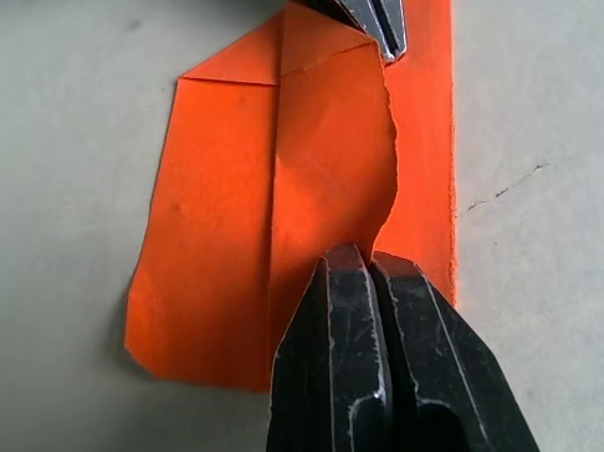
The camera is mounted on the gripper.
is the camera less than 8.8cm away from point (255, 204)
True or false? false
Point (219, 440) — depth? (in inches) About 4.0in from the camera.
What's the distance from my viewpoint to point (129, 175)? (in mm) Its depth is about 129mm.
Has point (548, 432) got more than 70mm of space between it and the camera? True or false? true
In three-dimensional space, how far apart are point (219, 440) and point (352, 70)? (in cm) approx 8.9cm
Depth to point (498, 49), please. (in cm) Point (498, 49) sits about 11.8cm away.
